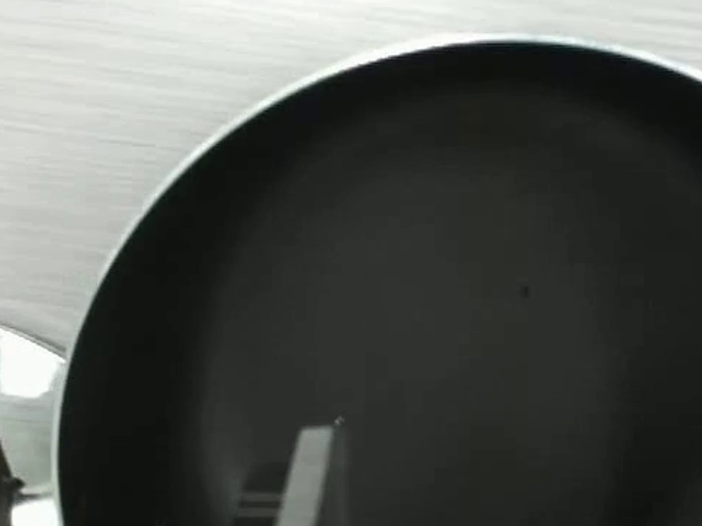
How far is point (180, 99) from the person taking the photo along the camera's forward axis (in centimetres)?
38.6

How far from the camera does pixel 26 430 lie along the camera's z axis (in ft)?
1.354

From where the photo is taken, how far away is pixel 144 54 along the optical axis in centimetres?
38.3

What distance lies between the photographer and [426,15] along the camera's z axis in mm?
370

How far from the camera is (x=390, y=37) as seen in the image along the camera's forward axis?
0.373 meters

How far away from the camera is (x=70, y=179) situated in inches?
15.60

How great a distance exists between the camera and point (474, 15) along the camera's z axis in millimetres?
369

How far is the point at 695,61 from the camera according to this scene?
36.5 centimetres

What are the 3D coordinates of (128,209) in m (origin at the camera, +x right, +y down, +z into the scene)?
(-0.080, -0.019, 0.396)

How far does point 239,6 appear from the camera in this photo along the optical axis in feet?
1.234

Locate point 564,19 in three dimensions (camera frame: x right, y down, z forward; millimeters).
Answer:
(73, -83, 366)
